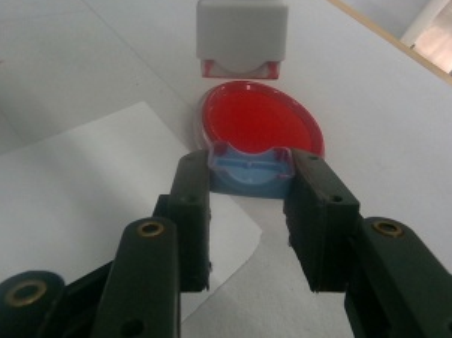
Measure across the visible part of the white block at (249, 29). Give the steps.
Real size ≈ 2.3 cm
Edge pixels: (196, 29), (286, 29)
Size in pixels = 286 − 196 = 90 px
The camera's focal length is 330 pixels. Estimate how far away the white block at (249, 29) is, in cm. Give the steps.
Distance = focal length × real size / size in pixels = 330 × 2.3 / 90 = 8.4 cm
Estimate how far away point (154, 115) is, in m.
0.185
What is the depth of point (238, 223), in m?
0.158
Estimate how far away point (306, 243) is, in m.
0.081
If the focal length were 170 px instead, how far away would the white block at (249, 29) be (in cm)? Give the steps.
Distance = focal length × real size / size in pixels = 170 × 2.3 / 90 = 4.3 cm
